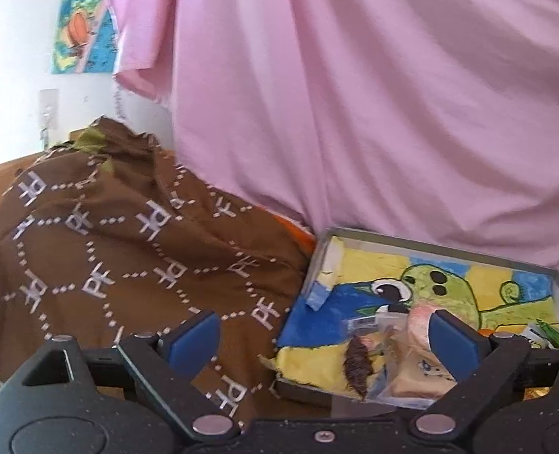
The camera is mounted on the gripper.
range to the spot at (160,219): 13.1 inches
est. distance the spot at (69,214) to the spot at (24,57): 23.1 inches
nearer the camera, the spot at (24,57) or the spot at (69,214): the spot at (69,214)
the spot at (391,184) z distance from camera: 18.6 inches
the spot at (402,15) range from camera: 16.4 inches
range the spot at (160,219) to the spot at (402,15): 14.9 inches
